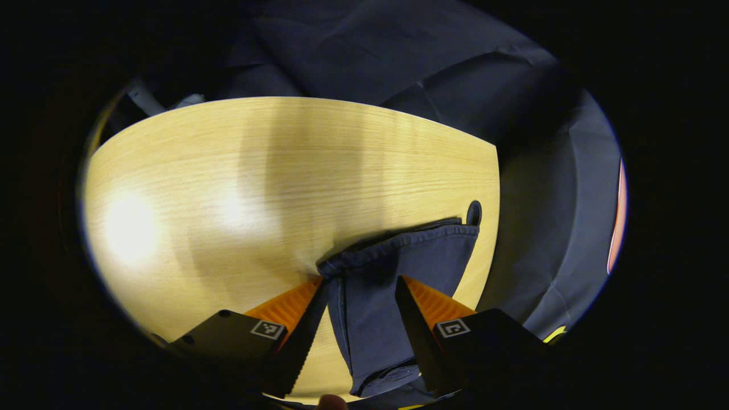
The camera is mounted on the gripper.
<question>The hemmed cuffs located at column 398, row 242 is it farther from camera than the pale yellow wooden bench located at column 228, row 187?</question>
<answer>yes</answer>
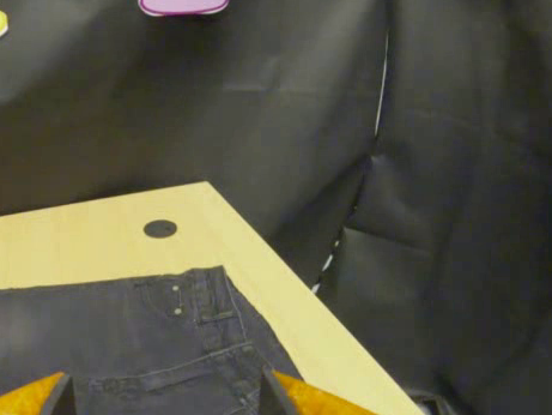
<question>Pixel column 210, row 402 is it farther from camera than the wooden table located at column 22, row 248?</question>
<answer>no</answer>
